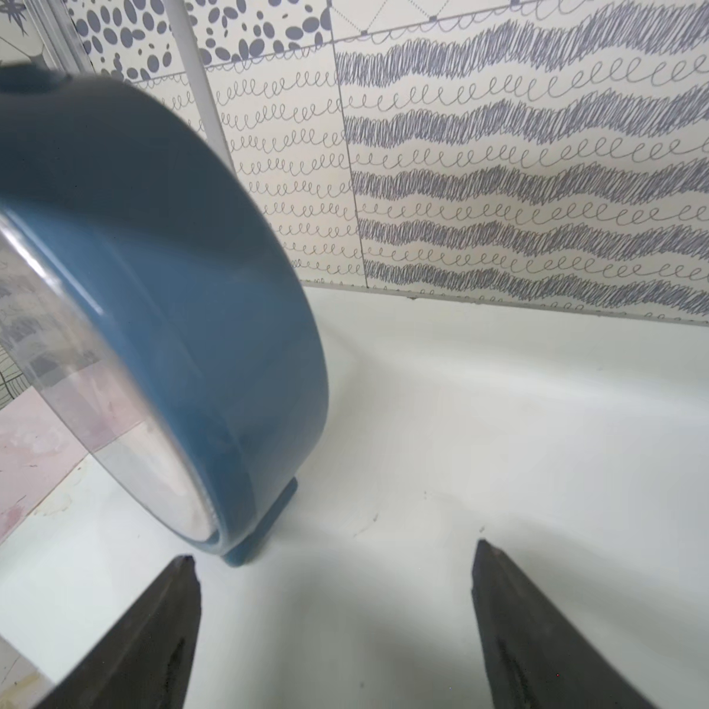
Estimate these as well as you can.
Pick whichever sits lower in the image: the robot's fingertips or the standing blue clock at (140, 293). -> The robot's fingertips
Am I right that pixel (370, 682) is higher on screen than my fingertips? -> No
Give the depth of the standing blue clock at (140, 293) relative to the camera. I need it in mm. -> 68 millimeters
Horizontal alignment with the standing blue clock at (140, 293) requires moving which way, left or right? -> Left
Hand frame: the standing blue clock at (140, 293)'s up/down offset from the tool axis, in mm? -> 65 millimeters up
